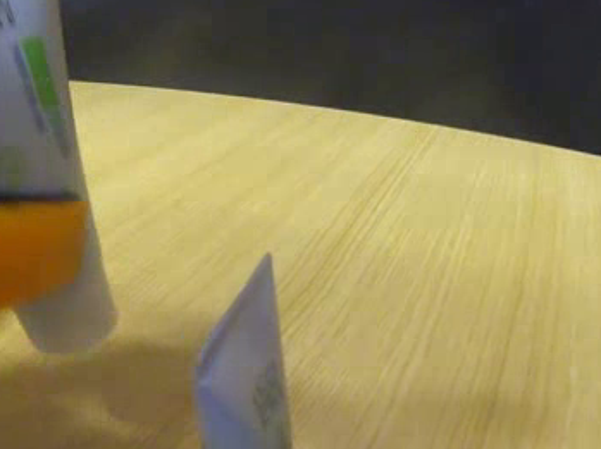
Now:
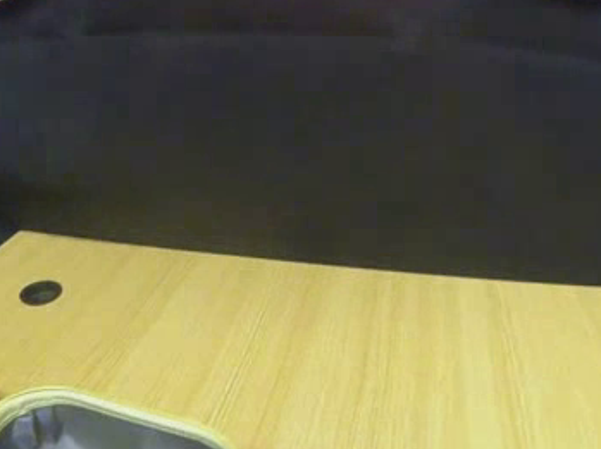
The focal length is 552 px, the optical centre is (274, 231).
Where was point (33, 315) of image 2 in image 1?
out of view
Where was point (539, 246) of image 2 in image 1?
[461, 75]
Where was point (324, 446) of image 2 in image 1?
[127, 208]
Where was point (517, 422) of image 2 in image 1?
[353, 221]
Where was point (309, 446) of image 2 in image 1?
[113, 206]
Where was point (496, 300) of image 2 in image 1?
[411, 133]
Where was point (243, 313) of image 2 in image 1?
[145, 123]
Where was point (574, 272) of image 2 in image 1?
[504, 109]
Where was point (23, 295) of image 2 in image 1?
out of view
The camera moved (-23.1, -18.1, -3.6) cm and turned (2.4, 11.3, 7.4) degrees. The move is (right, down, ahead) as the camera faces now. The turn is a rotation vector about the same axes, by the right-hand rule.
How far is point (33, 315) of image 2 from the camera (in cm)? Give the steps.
In image 1: out of view, so can't triangulate
Depth ≈ 57.5 cm
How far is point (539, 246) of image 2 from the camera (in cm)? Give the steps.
In image 1: (461, 75)
Lens distortion: too large to triangulate
Depth ≈ 55.0 cm
